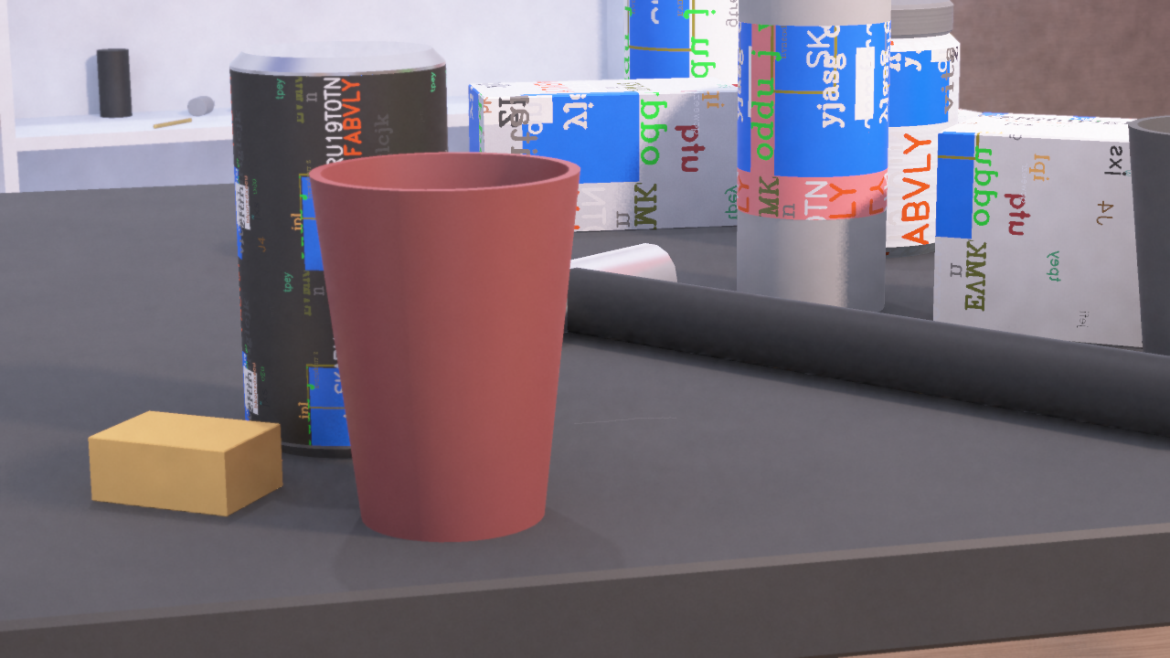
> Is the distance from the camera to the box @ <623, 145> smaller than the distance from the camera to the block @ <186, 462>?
nope
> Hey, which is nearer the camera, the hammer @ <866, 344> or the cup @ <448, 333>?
the cup
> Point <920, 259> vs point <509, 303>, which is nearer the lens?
point <509, 303>
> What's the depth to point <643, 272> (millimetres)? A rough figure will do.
837 millimetres
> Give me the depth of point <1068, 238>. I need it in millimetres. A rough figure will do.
787 millimetres
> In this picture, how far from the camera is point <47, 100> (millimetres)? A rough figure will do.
2439 millimetres
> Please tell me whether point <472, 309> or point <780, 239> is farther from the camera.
point <780, 239>
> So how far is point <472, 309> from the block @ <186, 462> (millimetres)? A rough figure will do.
103 millimetres
